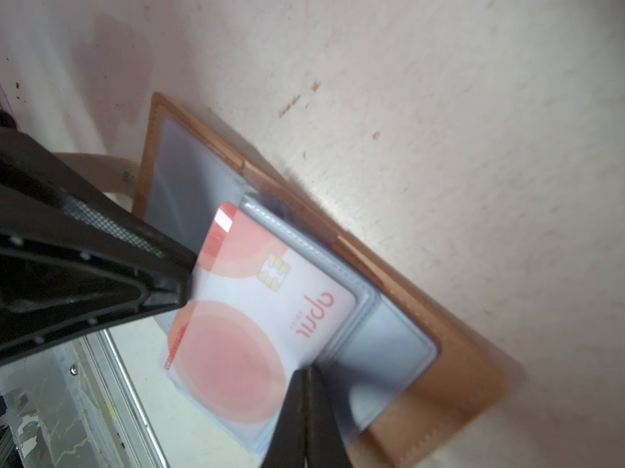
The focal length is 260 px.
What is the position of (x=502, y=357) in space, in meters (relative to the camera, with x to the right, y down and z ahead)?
(0.050, 0.031, 0.070)

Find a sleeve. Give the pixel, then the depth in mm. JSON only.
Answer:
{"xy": [391, 355], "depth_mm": 81}

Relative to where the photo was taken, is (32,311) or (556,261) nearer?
(556,261)

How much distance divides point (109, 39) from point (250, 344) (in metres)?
0.16

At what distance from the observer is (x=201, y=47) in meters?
0.10

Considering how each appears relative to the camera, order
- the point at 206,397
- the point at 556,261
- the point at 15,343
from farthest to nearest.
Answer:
the point at 206,397
the point at 15,343
the point at 556,261

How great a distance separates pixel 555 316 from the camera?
63 mm

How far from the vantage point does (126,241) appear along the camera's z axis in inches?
3.46

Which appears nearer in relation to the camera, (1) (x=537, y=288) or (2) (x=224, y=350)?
(1) (x=537, y=288)

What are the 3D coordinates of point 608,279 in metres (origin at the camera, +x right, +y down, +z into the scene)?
(0.063, 0.009, 0.057)

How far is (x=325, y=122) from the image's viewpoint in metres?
0.08

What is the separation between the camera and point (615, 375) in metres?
0.06

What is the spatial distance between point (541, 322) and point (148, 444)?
254 millimetres

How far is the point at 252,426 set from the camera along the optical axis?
4.28 inches

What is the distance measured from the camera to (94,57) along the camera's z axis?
144mm

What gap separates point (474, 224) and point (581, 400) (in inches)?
1.81

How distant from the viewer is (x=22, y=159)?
0.281ft

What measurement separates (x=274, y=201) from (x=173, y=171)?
0.05m
